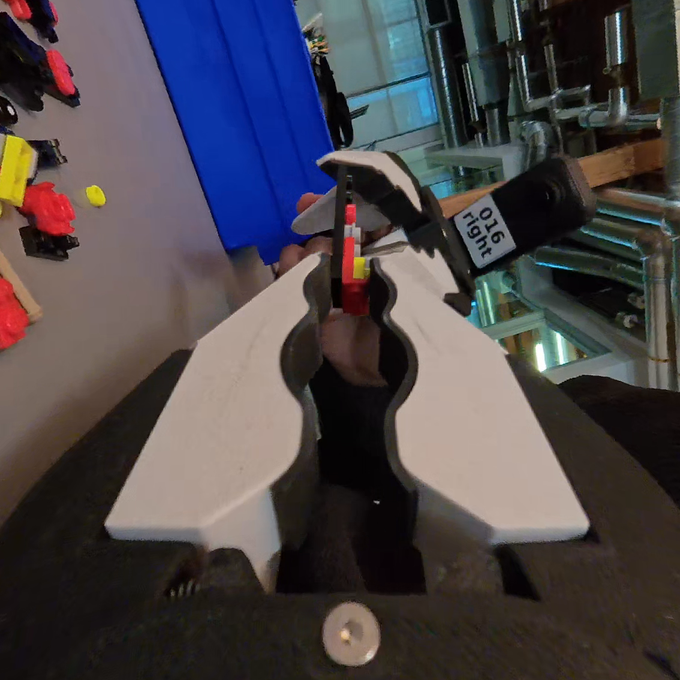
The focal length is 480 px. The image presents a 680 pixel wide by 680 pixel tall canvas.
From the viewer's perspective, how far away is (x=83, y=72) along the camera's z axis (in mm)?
209

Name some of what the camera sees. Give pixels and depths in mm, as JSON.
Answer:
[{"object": "blue bin", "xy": [207, 10], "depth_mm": 317}]

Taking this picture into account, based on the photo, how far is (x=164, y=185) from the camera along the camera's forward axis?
0.276 metres

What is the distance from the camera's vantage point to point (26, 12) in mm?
167

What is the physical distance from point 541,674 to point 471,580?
0.012 meters

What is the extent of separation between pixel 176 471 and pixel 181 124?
33.7 cm

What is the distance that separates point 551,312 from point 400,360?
4331 mm

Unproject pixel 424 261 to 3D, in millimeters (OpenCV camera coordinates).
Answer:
(38, -35, 210)

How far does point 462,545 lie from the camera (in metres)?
0.069

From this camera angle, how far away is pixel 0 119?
141 millimetres

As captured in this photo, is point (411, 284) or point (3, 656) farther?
point (411, 284)

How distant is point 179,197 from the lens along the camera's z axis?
0.975 ft

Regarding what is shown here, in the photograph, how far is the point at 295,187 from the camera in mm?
356

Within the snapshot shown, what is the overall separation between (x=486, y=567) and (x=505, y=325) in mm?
4484

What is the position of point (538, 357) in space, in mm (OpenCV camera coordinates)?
(1896, 149, 4522)

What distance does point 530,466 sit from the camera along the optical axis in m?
0.073
